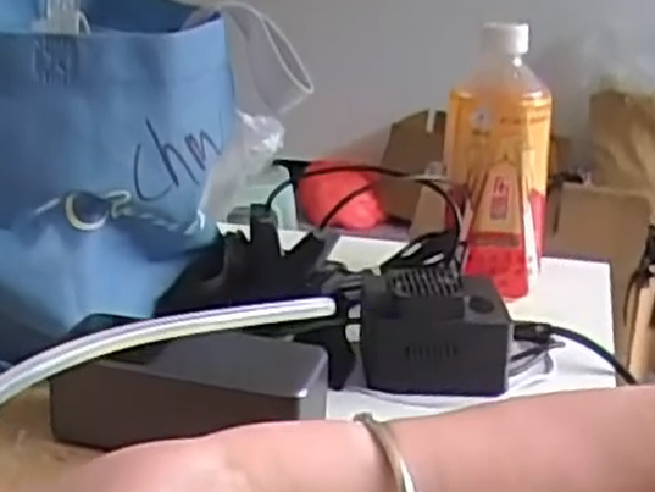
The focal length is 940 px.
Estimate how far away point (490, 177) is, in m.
0.586
